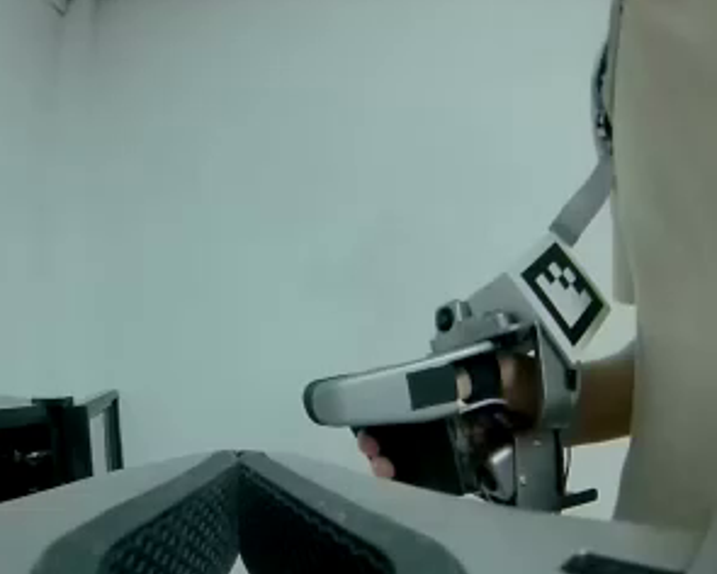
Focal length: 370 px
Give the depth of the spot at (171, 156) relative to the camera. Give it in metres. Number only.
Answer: 0.905
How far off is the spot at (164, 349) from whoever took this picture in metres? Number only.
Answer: 0.833
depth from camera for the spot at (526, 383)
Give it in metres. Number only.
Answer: 0.228
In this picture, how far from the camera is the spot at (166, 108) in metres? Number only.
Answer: 0.925
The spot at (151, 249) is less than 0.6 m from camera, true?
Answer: No
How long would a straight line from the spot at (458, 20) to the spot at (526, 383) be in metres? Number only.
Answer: 1.157
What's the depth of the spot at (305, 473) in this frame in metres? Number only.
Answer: 0.096
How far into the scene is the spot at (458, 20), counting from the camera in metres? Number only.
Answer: 0.997
